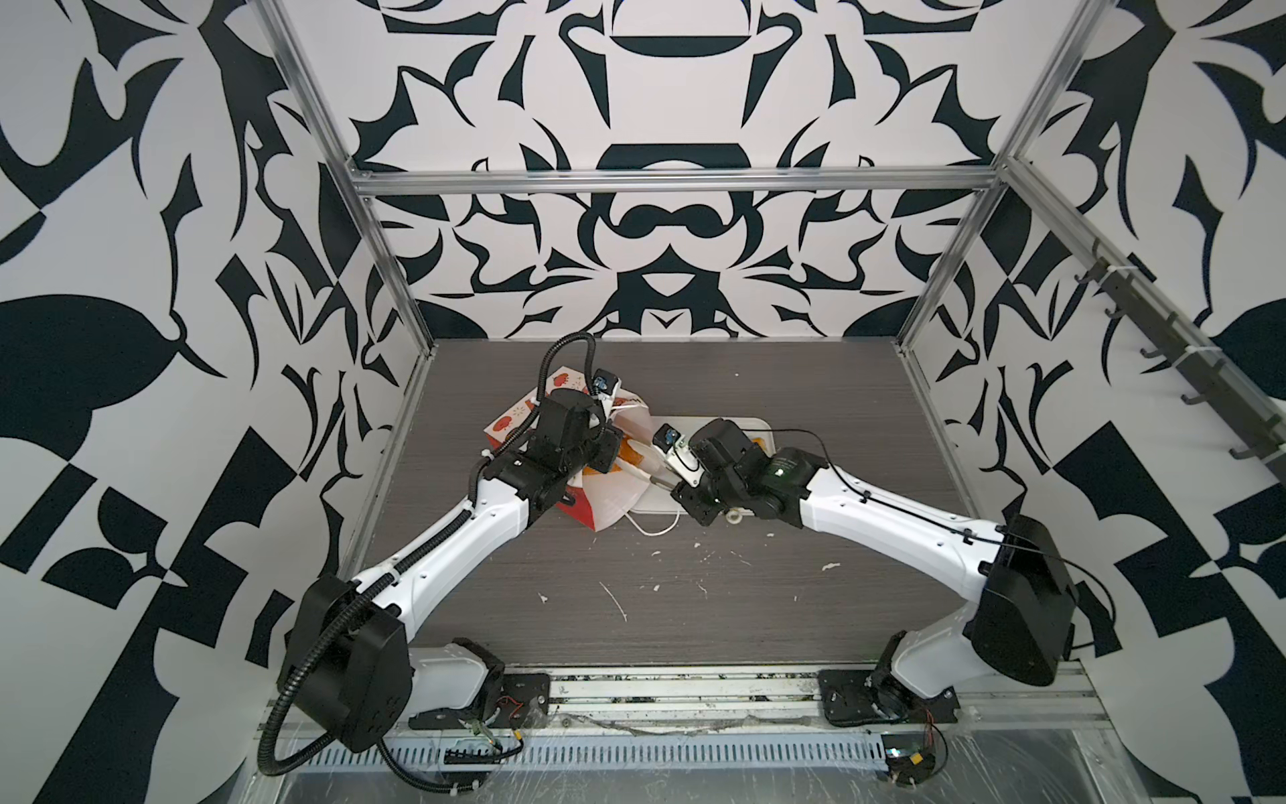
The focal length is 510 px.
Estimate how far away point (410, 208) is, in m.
1.009
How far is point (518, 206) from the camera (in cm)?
101.5
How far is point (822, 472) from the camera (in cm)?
56.5
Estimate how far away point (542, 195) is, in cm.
99.5
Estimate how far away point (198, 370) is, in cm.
64.3
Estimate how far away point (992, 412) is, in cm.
97.0
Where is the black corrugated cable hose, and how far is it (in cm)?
(268, 737), 35.5 cm
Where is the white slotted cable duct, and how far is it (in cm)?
(656, 750), 71.5 cm
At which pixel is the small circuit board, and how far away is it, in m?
(909, 759), 0.709 m
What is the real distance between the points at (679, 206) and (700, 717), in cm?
88.5
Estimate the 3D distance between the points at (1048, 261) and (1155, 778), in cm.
74.6
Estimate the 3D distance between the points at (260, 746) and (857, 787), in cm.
70.9
